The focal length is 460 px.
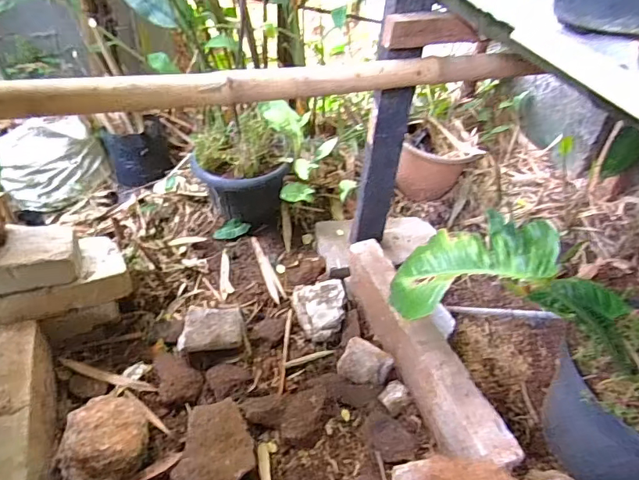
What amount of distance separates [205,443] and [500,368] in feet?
2.383

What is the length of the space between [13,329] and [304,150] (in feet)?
3.248

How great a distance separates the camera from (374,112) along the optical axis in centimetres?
108.0

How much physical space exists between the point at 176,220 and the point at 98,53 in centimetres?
53.9

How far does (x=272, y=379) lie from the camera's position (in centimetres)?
104.0

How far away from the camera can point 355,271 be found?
3.830ft

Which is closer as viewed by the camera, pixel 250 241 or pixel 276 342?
pixel 276 342

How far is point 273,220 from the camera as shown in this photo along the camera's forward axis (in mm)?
1375

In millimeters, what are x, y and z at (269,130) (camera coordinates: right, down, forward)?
(-141, -312, 1318)

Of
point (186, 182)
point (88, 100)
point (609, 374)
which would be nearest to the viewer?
point (88, 100)

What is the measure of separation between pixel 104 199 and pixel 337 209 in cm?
72.3

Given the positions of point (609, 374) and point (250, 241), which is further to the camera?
point (250, 241)

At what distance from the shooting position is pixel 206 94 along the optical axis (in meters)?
0.838

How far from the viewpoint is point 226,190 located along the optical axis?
1.238 metres

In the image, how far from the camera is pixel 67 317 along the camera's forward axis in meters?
1.002

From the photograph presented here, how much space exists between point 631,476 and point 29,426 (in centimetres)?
105.5

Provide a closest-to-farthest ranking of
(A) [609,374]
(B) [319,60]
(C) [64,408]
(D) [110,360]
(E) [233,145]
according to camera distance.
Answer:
1. (A) [609,374]
2. (C) [64,408]
3. (D) [110,360]
4. (E) [233,145]
5. (B) [319,60]

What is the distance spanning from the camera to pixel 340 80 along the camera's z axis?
3.102ft

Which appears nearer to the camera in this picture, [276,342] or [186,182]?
[276,342]

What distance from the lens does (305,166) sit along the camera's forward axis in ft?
4.178

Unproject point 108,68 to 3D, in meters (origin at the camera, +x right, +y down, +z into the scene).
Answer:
(-0.620, -0.503, 1.359)

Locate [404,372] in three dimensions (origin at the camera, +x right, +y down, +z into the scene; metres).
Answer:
(0.188, 0.293, 1.026)

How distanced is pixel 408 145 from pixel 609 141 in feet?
2.153
